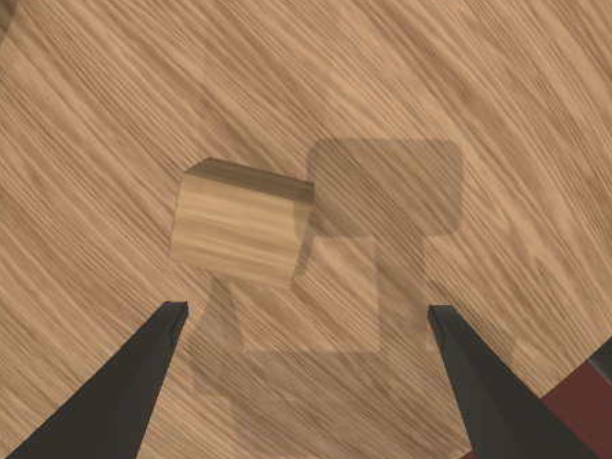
How far is the point at <105, 287> to the block seen at <241, 221>, in cm? Leave out the unit. 10.5
Estimate depth: the block seen at <241, 221>. Answer in cm. Leave out the unit. 16.1
I want to know how far the point at <161, 433> is from the camera. Answer in cm. Leave out the unit. 24.7
